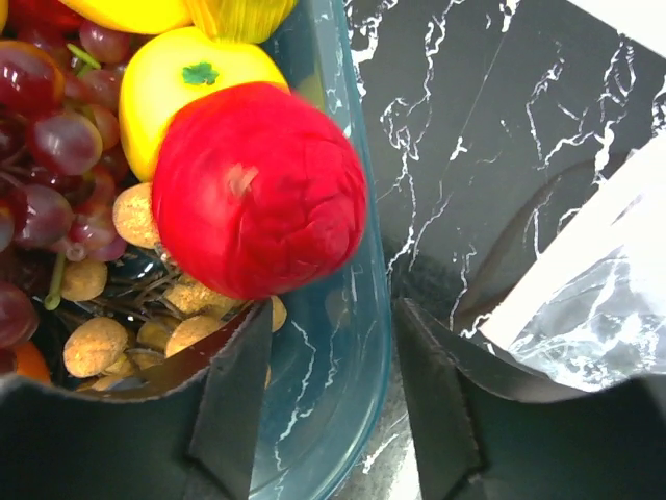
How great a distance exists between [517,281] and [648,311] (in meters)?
0.08

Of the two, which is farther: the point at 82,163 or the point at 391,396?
the point at 391,396

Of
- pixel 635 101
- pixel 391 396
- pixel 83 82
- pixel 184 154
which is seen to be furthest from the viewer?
pixel 635 101

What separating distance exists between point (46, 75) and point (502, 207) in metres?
0.23

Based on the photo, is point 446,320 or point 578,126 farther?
point 578,126

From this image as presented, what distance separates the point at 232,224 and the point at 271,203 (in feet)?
0.04

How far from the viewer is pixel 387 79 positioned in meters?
0.24

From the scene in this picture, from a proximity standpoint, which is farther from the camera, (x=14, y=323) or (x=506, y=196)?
(x=506, y=196)

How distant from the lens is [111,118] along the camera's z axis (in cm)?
14.6

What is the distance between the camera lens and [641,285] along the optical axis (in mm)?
246

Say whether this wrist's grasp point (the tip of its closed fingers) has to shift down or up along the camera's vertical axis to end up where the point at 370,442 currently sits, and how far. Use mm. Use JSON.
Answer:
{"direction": "down", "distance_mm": 86}

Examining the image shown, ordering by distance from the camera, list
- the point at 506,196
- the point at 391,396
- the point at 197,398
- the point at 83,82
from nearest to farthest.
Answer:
the point at 197,398 → the point at 83,82 → the point at 391,396 → the point at 506,196

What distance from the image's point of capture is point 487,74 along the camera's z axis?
25.6 cm

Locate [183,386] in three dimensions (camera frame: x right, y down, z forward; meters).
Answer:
(-0.026, 0.023, 0.069)

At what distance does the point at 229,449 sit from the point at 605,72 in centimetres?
31.9

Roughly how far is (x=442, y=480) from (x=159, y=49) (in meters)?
0.16

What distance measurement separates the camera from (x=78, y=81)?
0.14 metres

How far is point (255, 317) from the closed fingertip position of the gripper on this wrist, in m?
0.04

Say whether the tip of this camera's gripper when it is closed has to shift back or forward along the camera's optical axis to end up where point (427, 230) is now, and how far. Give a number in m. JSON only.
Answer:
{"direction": "forward", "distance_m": 0.093}

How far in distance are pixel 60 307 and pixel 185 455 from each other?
128mm

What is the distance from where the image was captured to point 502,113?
0.26 meters

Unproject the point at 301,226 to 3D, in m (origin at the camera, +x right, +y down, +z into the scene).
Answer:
(-0.010, -0.008, 0.111)

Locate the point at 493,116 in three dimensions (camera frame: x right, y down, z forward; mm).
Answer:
(98, -87, 254)

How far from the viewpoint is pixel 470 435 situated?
0.06 metres

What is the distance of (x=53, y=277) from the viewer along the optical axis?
0.14 meters

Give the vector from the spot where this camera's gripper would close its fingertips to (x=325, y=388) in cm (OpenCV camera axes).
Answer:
(-0.5, 5.4, 7.6)

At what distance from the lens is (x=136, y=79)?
0.14 m
